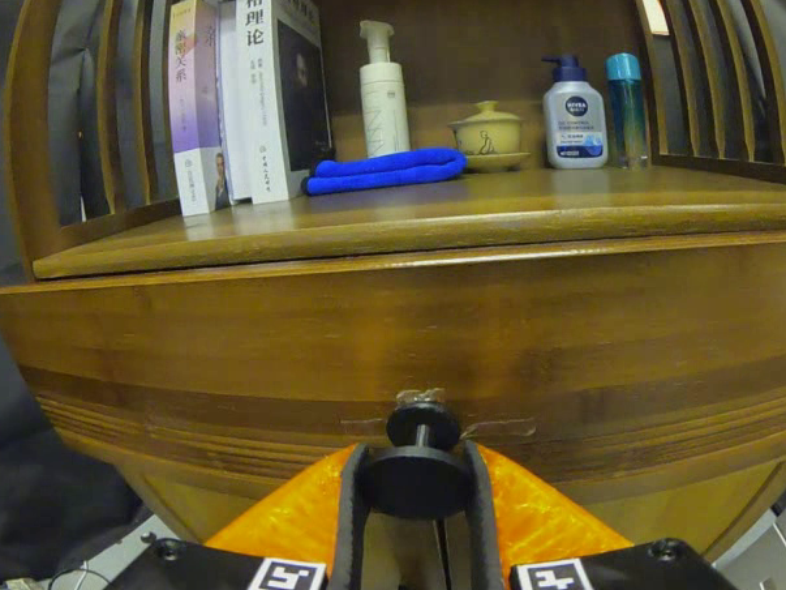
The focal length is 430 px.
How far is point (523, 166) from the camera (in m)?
0.460
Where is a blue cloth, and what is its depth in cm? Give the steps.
Position in the image: (412, 166)
Edge pixels: (305, 180), (466, 160)
Apparent span = sqrt((466 - 305)**2 + (180 - 160)**2) = 162 px
True span ~ 13.6 cm
Distance from the camera = focal length * true span / apparent span = 430 * 13.6 / 162 = 36.1 cm
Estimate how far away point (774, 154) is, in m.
0.232
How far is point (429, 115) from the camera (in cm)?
47.2
